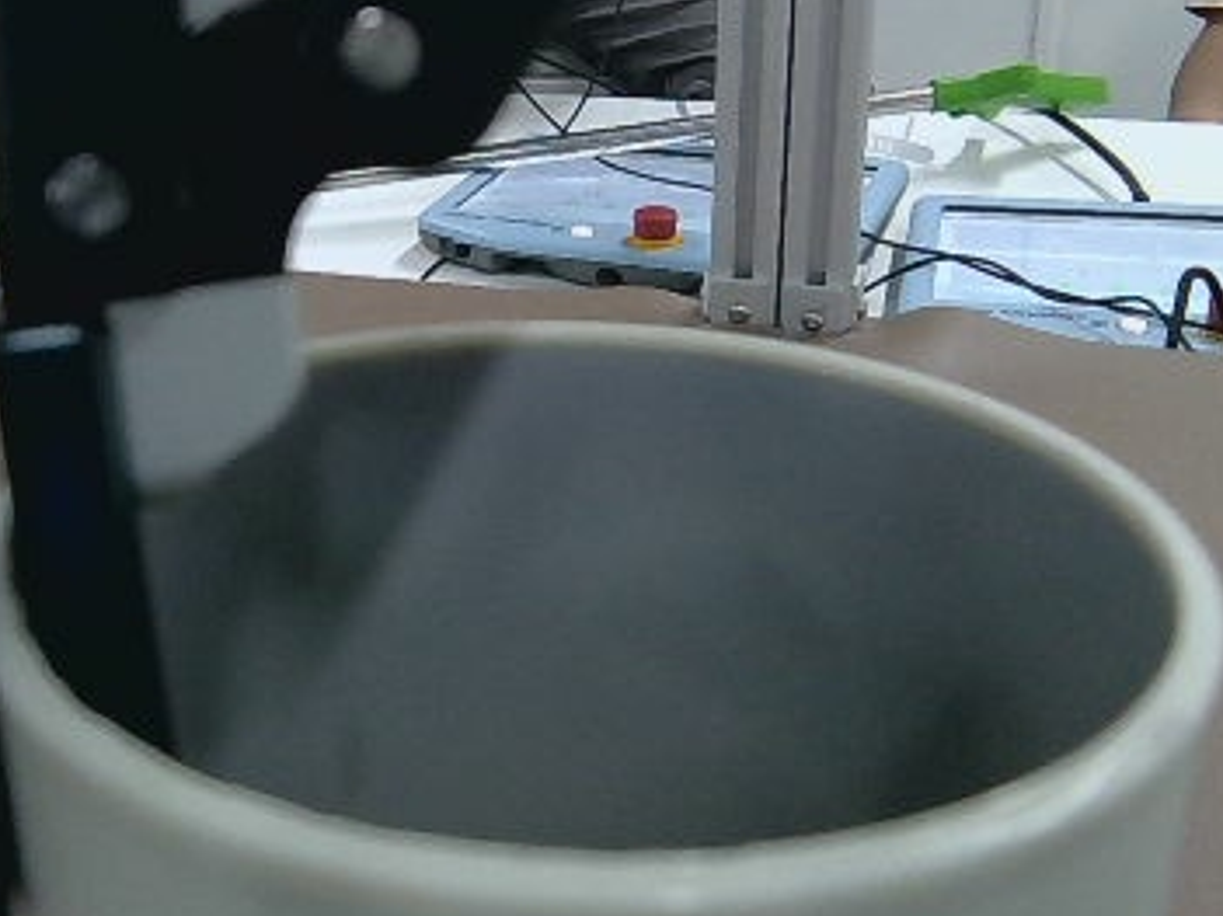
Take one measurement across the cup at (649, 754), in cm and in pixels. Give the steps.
Physical size ≈ 7.1 cm
Edges: (8, 754), (1193, 754)
Apparent size = 1193 - 8 = 1185 px
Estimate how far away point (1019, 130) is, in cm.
128.4
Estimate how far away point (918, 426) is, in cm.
14.6
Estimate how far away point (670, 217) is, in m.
1.021
